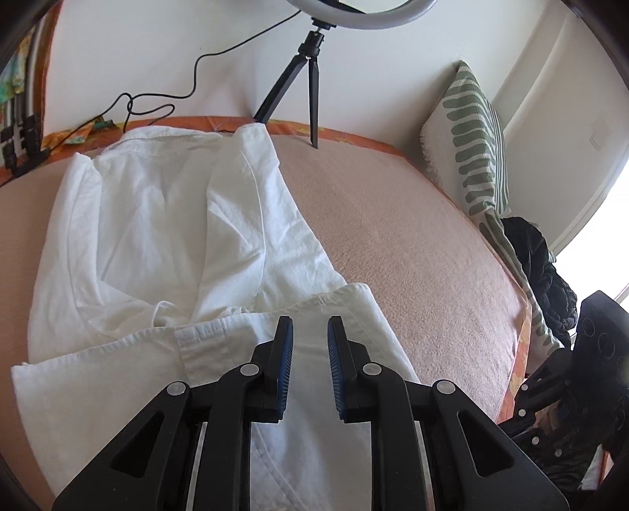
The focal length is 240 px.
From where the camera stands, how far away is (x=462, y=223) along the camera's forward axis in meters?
0.487

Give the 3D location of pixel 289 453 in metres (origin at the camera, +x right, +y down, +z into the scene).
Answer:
(-0.011, 0.103, 0.097)

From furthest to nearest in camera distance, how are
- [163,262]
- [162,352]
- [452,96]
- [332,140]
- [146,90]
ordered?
1. [452,96]
2. [332,140]
3. [146,90]
4. [163,262]
5. [162,352]

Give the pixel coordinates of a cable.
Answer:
(159, 108)

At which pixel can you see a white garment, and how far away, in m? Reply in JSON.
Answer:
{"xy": [165, 244], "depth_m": 0.157}

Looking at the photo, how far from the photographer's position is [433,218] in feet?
1.333

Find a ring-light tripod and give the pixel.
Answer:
(311, 79)

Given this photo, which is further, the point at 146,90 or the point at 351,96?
the point at 351,96

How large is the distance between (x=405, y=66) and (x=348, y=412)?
0.684 meters

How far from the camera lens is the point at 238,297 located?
0.473 feet

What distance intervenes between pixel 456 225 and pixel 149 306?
1.787ft

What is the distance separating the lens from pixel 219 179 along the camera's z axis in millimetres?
196

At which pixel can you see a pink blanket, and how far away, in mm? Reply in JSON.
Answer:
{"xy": [413, 244], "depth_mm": 309}

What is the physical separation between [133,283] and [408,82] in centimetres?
71.2

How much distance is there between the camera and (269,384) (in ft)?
0.237

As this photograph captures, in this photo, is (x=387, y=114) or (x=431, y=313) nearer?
(x=431, y=313)

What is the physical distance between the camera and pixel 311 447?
10.3 cm

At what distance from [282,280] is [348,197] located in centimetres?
19.0

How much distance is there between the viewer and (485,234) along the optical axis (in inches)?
22.48

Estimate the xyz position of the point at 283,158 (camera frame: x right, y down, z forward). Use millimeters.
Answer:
(-39, -141, 314)

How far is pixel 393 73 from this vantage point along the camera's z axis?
0.435m

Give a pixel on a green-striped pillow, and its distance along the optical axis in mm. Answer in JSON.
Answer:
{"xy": [472, 138], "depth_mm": 532}
